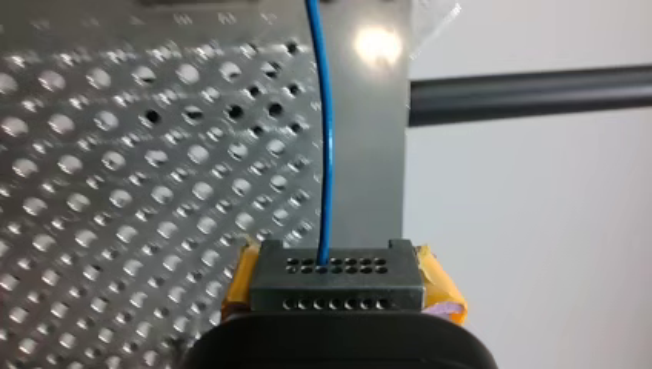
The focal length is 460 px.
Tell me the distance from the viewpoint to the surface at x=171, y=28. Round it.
~21 cm
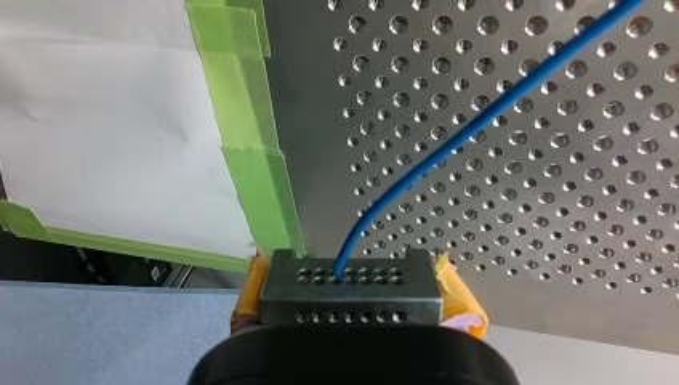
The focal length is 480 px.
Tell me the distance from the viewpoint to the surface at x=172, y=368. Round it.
~49 cm
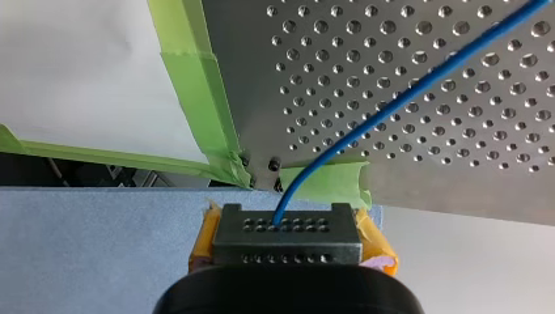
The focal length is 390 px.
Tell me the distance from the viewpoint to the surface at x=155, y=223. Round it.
~44 cm
